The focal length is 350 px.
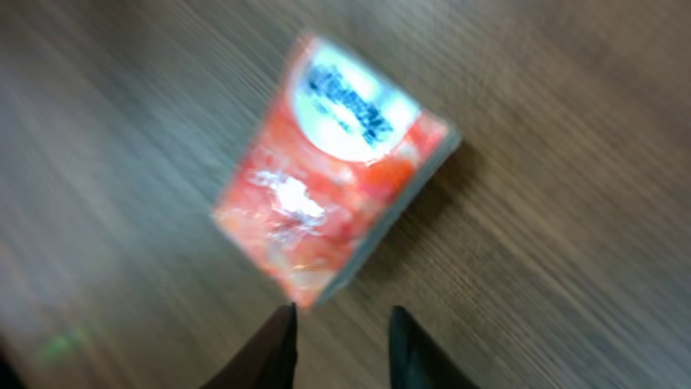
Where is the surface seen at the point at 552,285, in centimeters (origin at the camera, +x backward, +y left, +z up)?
(-10.9, -6.6, -2.9)

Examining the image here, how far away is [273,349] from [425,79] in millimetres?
89

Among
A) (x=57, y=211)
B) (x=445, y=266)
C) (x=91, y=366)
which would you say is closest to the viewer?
(x=445, y=266)

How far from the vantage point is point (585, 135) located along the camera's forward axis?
9.8 centimetres

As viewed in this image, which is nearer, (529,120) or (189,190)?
(529,120)

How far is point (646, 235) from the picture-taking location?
97mm

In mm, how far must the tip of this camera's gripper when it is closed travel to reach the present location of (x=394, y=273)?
39

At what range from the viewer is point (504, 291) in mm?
115

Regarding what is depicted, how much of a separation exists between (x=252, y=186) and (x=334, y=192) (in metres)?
0.027

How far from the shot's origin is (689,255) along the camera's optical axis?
0.094 meters

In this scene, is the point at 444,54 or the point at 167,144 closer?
the point at 444,54

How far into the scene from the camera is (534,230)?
108mm

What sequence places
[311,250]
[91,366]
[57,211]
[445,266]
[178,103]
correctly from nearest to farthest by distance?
[311,250] < [445,266] < [178,103] < [57,211] < [91,366]

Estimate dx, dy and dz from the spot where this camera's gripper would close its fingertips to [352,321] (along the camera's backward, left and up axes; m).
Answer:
(-0.045, -0.004, -0.016)

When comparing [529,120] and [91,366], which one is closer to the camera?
[529,120]

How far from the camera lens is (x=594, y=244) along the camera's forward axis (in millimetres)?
102

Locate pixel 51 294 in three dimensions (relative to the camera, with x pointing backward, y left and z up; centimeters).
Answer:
(-22.7, 19.1, -6.6)

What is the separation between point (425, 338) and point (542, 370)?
71mm

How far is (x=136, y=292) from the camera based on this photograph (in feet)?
0.626

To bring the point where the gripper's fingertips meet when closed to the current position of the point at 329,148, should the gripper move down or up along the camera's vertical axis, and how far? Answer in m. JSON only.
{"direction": "up", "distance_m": 0.046}

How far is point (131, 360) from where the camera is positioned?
0.207 m

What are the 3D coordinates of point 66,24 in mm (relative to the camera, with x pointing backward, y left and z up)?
(-169, 134, 82)

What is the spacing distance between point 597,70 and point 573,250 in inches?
2.02

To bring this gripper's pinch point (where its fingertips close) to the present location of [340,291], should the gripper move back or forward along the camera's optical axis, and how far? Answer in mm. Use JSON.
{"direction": "forward", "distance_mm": 44}

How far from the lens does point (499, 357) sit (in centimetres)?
12.0

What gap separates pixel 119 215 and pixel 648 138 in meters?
0.220

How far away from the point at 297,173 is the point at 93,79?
141 millimetres
